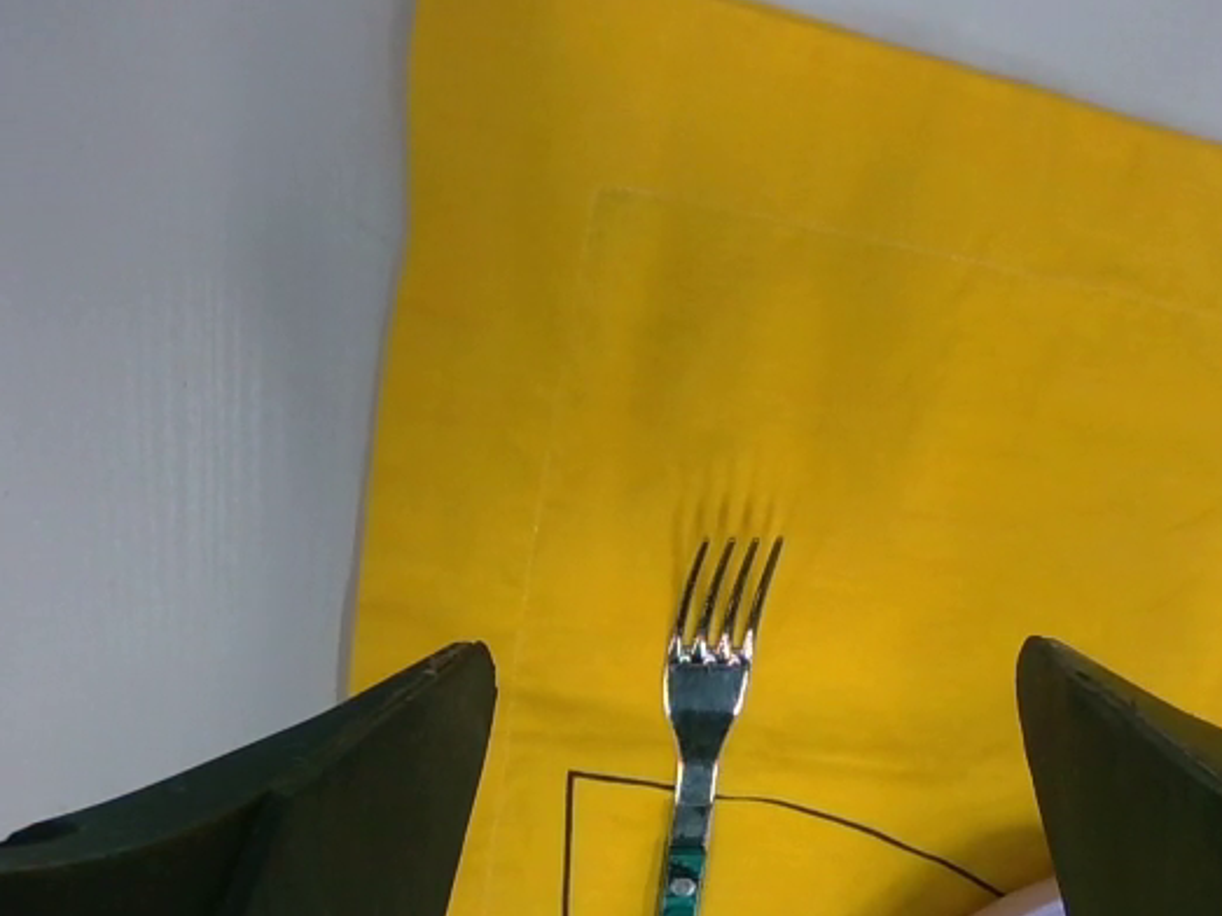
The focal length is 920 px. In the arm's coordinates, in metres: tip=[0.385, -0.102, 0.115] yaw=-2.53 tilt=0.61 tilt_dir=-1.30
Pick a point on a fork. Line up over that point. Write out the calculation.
Fork: at (704, 683)
Where the gripper would land: (672, 512)
Error right in the picture ≈ 0.007 m
Error up in the picture ≈ -0.050 m
Picture right, in the arm's axes = (cos(yaw), sin(yaw)) = (cos(-2.53), sin(-2.53)) = (-0.819, -0.574)
Picture up, in the arm's axes = (-sin(yaw), cos(yaw)) = (0.574, -0.819)
Move = error right · picture right + error up · picture up = 0.007 · (-0.819, -0.574) + (-0.050) · (0.574, -0.819) = (-0.034, 0.037) m
New position = tip + move = (0.385, -0.102) + (-0.034, 0.037) = (0.351, -0.065) m
Length of the move = √((-0.034)² + 0.037²) = 0.050 m
Lined up before moving (within 0.02 m)? 0.050 ≥ 0.02, so no
